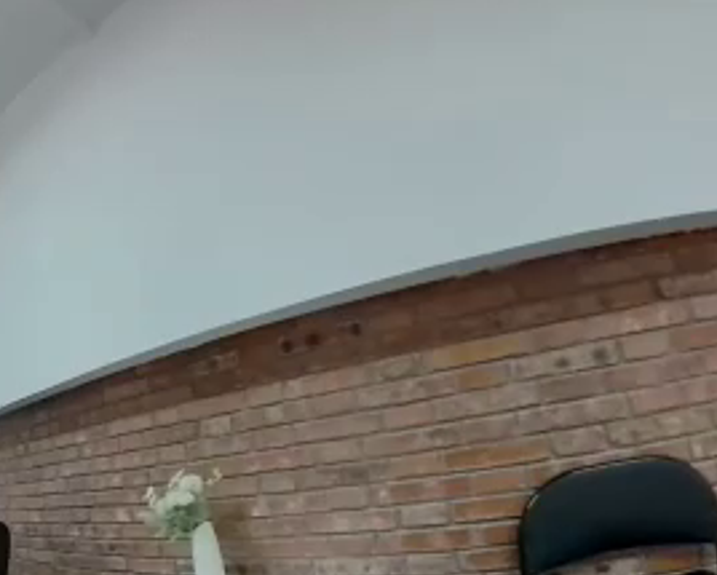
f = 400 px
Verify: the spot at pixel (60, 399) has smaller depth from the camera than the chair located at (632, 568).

no

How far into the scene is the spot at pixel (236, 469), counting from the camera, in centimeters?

approximately 98.8 cm

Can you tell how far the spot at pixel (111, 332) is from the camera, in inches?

approximately 42.4 in

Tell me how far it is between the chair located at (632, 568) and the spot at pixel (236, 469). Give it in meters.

approximately 0.999 m

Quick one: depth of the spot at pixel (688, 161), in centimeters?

approximately 72.7 cm

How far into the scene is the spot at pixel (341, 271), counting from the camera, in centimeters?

approximately 88.6 cm

